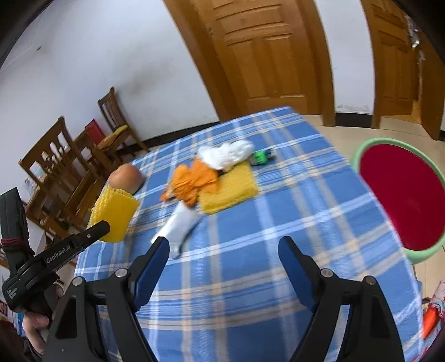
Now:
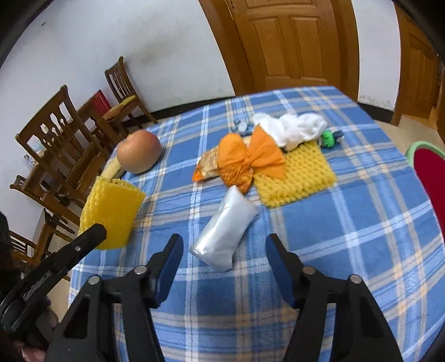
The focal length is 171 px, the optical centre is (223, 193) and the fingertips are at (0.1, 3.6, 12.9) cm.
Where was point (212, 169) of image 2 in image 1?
[173, 191]
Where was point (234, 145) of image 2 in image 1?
[182, 173]
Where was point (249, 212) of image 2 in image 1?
[191, 218]
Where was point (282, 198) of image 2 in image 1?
[216, 207]
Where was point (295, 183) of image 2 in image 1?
[225, 195]
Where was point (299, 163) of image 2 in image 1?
[231, 180]
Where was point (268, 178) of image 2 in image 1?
[206, 193]
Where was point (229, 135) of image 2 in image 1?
[180, 165]
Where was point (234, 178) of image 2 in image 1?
[183, 196]
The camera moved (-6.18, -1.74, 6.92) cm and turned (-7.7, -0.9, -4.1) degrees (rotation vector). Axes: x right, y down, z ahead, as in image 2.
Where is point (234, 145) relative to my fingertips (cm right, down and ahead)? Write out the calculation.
Match in image 1: (182, 173)
Lens distortion: small
With the camera's turn undone = (182, 173) rotated by (7.7, 0.9, 4.1) degrees = (186, 146)
Disparity in x = 186 - 234 = -48 px
Pixels from centre = 186 - 223 = -37 px
Depth = (focal length * move right - pixels from centre * move ahead) / disparity = (171 * (-6.18) - (-37) * 6.92) / (-48) = (-1056.78 - (-256.04)) / (-48) = -800.74 / (-48) = 16.7 cm
Right of the camera ≈ 1.1 cm
Down from the camera ≈ -4.9 cm
From the fingertips = (right, down, depth) - fingertips = (1.1, -4.9, 16.7) - (0.1, 3.6, 12.9) = (1.0, -8.5, 3.8) cm
Between the fingers? no
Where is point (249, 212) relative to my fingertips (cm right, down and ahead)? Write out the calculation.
Match in image 1: (191, 218)
Lens distortion: small
With the camera's turn undone = (191, 218) rotated by (7.7, 0.9, 4.1) degrees = (193, 193)
Disparity in x = 193 - 249 = -56 px
Pixels from centre = 193 - 223 = -30 px
Depth = (focal length * move right - pixels from centre * move ahead) / disparity = (171 * (-6.18) - (-30) * 6.92) / (-56) = (-1056.78 - (-207.6)) / (-56) = -849.18 / (-56) = 15.2 cm
Right of the camera = (x - centre x) * depth / focal length = (249 - 223) * 15.2 / 171 = 2.3 cm
Down from the camera = (y - centre y) * depth / focal length = (212 - 193) * 15.2 / 171 = 1.7 cm
From the fingertips = (right, down, depth) - fingertips = (2.3, 1.7, 15.2) - (0.1, 3.6, 12.9) = (2.2, -1.9, 2.3) cm
Between the fingers? no
